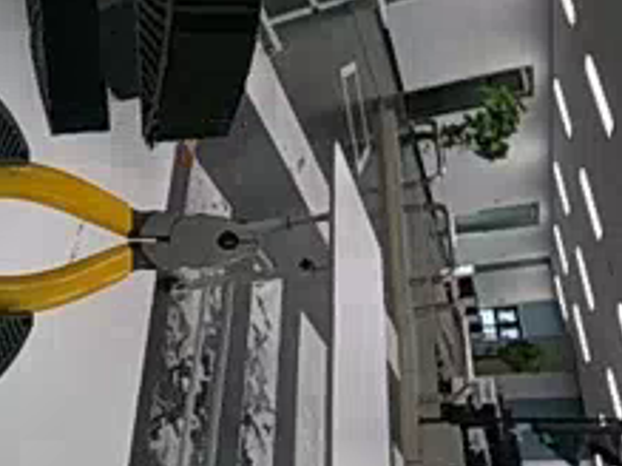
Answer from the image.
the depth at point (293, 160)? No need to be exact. Looks like 4.3 m.
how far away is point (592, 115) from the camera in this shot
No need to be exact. The depth is 8.5 m.
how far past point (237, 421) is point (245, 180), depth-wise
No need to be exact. Close to 0.7 m.
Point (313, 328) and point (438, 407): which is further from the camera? Point (438, 407) is the farther one.
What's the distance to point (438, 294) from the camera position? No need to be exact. It's 7.9 m away.
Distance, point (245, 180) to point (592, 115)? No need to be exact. Around 6.6 m, point to point.
